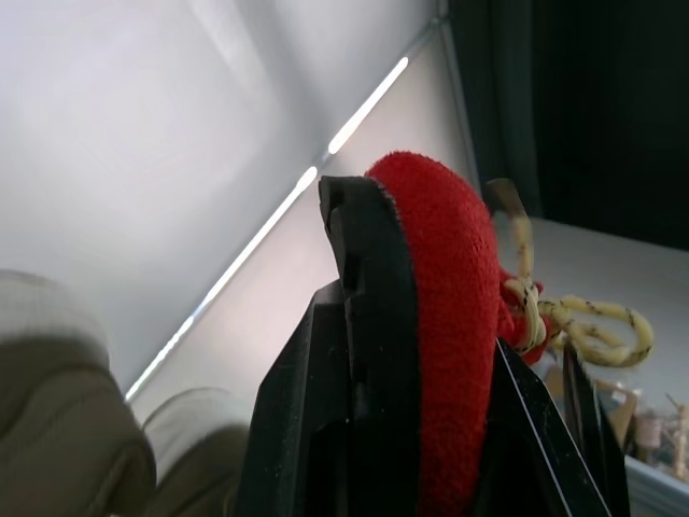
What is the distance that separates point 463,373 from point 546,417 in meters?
0.02

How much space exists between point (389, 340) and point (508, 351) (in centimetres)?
2.7

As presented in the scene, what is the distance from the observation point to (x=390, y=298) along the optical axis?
6.2cm

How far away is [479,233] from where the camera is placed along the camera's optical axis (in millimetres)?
65

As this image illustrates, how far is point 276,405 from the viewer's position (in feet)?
0.20

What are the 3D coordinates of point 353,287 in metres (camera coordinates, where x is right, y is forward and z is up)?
(0.001, 0.067, -0.005)

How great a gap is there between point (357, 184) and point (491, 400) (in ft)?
0.14

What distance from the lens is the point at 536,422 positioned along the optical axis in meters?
0.06

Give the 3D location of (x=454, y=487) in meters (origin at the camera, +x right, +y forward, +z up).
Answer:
(0.015, 0.057, -0.032)

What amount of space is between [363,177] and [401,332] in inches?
1.28

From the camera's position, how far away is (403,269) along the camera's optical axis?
6.3cm

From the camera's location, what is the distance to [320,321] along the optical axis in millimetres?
74

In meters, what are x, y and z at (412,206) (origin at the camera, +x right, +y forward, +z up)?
(0.011, 0.069, 0.008)

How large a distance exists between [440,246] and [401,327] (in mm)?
14

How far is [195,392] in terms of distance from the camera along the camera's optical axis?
308 mm

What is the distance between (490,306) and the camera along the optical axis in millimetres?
61

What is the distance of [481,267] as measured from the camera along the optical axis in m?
0.06

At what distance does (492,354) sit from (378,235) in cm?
2.5
